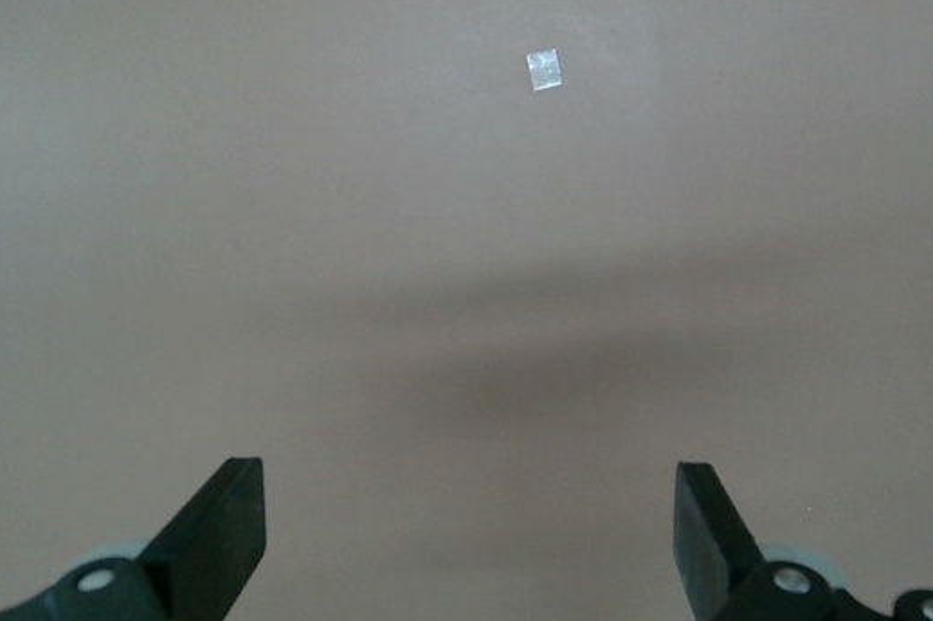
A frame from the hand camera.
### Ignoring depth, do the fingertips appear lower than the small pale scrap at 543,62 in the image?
yes

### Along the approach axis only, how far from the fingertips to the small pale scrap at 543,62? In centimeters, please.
42.3 centimeters

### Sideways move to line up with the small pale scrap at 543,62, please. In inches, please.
right by 1.3 inches

